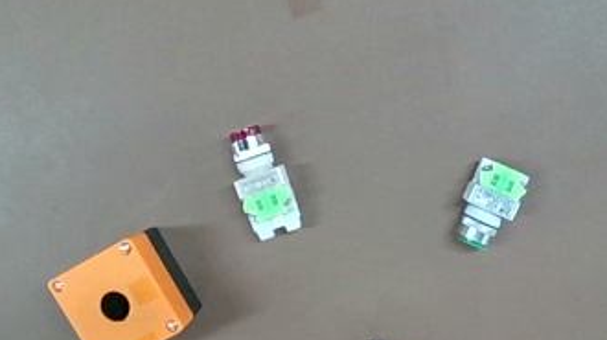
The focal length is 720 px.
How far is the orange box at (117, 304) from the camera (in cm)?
51.3
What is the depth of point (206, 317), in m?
0.570
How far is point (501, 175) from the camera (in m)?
0.516
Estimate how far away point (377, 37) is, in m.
0.528
